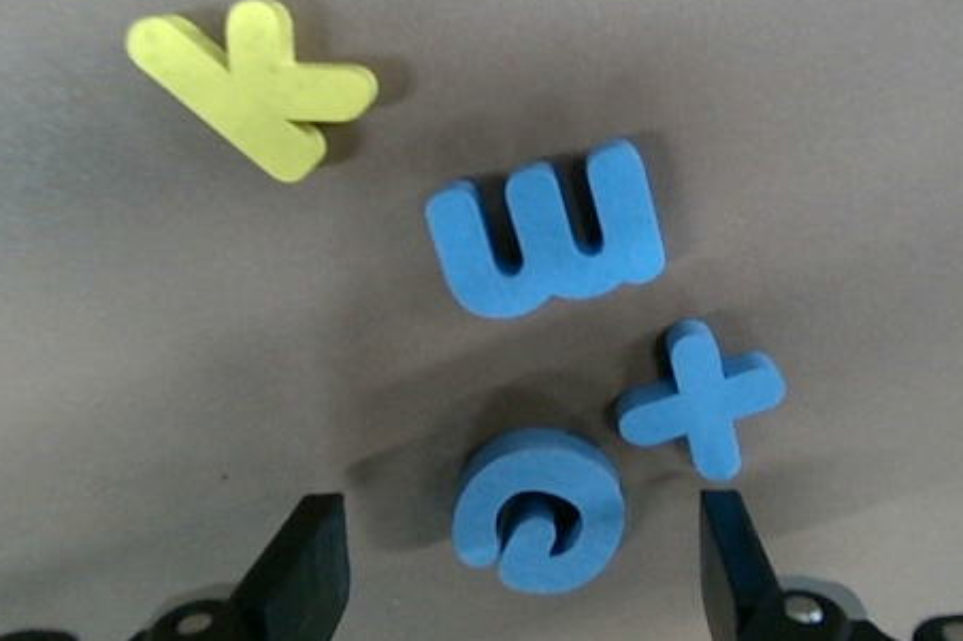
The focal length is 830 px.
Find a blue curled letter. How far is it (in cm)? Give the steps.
Location: (535, 473)
Endpoints: (462, 492), (623, 530)
Size in the image = √((623 - 462)² + (530 - 492)²) = 165 px
Real size ≈ 3.1 cm
Distance = focal length · real size / size in the image = 830 · 3.1 / 165 = 15.6 cm
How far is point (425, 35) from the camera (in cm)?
13.2
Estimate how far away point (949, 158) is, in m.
0.140
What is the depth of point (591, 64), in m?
0.134
